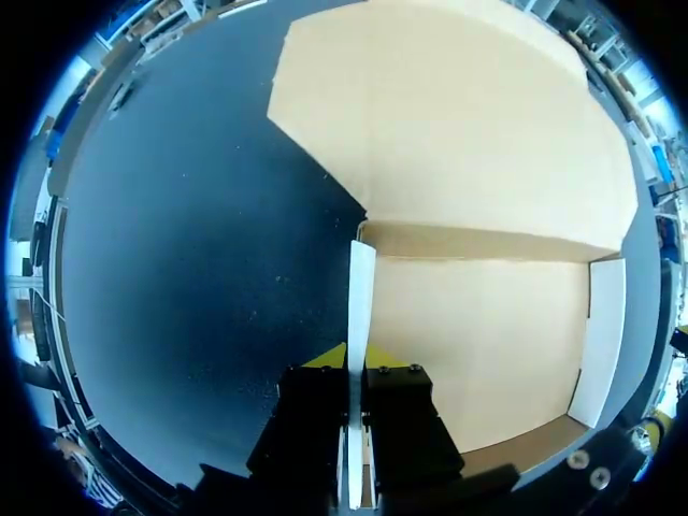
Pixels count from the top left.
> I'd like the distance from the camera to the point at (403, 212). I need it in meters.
Approx. 0.108 metres
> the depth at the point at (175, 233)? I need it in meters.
Approx. 0.117 metres
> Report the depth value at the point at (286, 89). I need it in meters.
Approx. 0.122 metres
